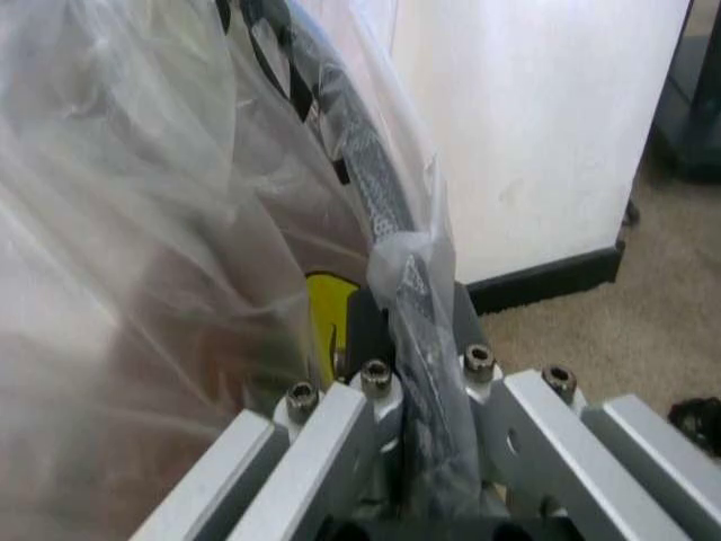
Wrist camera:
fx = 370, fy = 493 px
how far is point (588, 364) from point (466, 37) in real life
Roughly 14.0 in in a straight line.
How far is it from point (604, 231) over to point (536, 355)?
approx 6.6 in
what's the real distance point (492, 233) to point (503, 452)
Best guess: 17.2 in.
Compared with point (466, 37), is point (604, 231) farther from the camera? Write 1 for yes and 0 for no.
1
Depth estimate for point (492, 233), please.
It's 19.1 in away.
